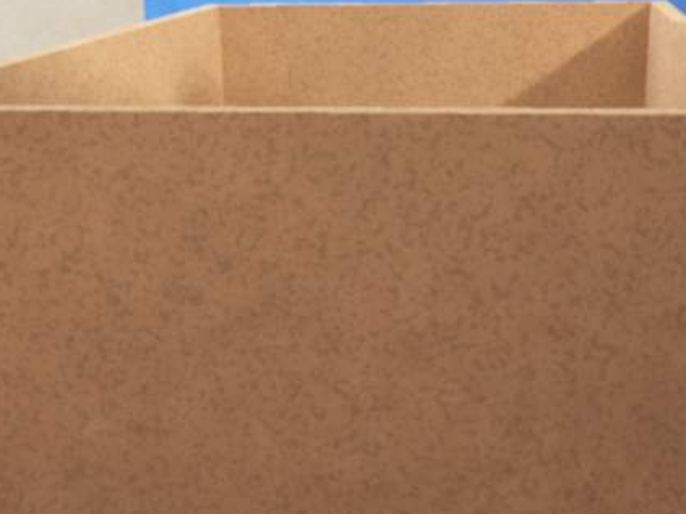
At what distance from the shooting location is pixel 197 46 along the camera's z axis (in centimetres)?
99.1

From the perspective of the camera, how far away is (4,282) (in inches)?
20.05

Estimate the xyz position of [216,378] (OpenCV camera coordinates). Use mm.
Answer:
(-55, 53, 505)

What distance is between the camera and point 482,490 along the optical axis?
499 millimetres

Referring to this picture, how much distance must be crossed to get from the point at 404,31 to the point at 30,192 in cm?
59.4

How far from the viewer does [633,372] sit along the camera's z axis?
0.473 meters

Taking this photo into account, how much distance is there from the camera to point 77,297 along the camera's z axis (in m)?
0.505

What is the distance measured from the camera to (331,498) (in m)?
0.512

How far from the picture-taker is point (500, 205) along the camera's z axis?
463mm

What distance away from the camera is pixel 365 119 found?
46.3 cm

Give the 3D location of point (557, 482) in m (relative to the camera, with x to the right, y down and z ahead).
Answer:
(0.090, 0.095, 0.492)

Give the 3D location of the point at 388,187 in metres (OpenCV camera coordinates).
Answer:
(0.018, -0.028, 0.469)

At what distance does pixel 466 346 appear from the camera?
1.581 feet
